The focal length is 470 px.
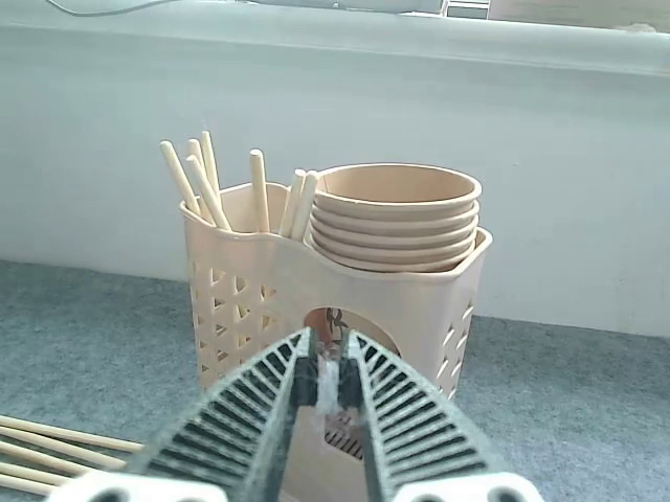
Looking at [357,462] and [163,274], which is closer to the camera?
[357,462]

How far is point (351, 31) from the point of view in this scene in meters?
0.39

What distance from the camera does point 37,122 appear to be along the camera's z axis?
0.48 metres

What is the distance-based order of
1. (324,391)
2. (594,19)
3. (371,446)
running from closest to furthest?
(371,446) → (324,391) → (594,19)

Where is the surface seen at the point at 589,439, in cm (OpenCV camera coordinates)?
(16.8, 13.0, 32.8)

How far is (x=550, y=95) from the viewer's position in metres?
0.41

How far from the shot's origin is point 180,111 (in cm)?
45.8

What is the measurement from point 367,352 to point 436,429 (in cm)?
3.5

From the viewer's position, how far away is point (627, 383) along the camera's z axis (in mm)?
394

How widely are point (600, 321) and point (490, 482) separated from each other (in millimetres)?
462

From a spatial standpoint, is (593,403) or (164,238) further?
(164,238)

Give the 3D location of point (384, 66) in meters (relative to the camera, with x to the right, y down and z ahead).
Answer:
(0.033, -0.163, 0.417)

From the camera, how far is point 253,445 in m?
0.09

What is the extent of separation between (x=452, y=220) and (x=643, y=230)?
349mm

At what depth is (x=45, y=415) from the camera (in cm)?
31.5

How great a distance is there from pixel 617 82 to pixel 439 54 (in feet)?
0.50

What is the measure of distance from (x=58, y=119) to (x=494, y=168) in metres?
0.43

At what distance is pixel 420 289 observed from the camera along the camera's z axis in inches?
7.14

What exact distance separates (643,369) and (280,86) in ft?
1.35

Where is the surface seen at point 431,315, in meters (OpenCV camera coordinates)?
(0.034, 0.025, 0.186)

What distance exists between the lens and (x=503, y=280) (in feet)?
1.55

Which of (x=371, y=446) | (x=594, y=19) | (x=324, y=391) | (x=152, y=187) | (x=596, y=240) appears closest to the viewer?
(x=371, y=446)

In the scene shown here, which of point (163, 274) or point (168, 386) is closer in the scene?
point (168, 386)
